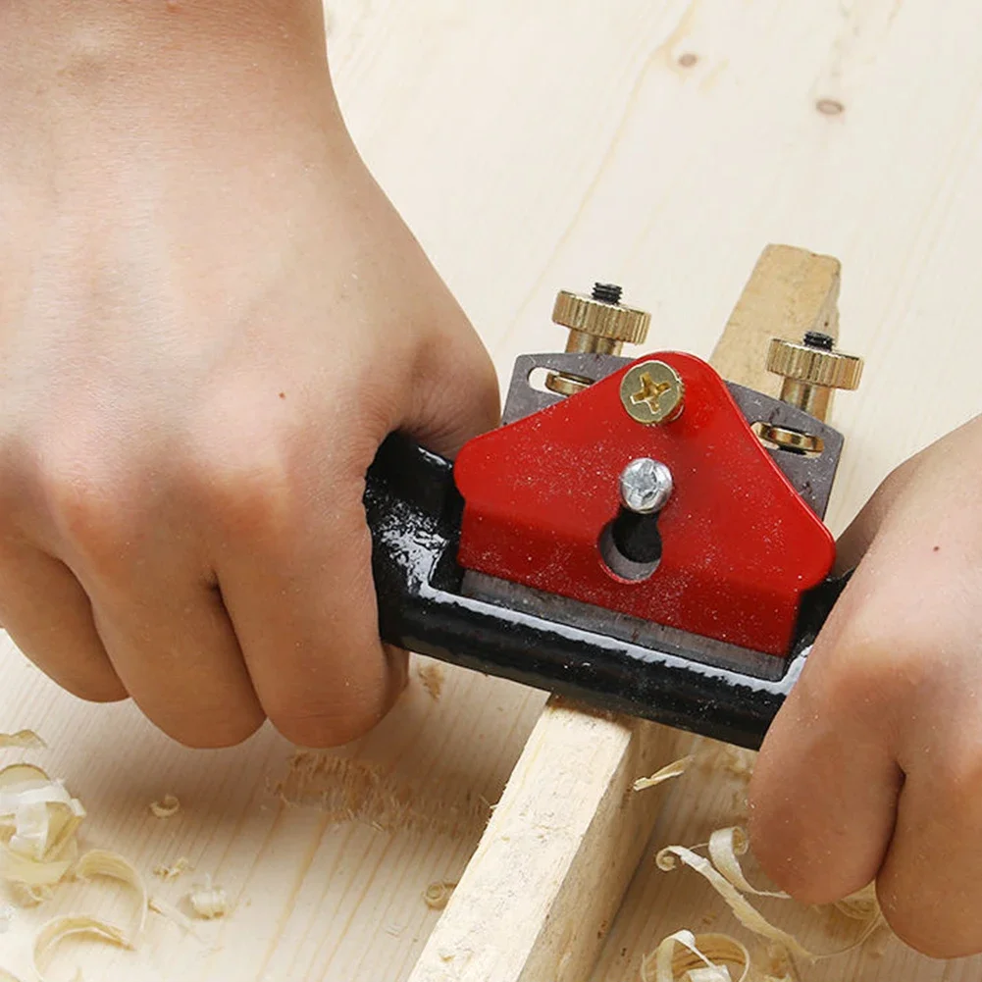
the point at (732, 807) vs the point at (821, 769), which is further away

The point at (732, 807)

If I'm looking through this camera, how far away is the red metal plate?

Approximately 35.5 cm

What's the length of the vector from the red metal plate at (699, 524) to the wood shaving at (744, 909)?

Approximately 5.8 cm

Can you tell how far the wood shaving at (744, 909) is from the camera?

Approximately 36.9 cm

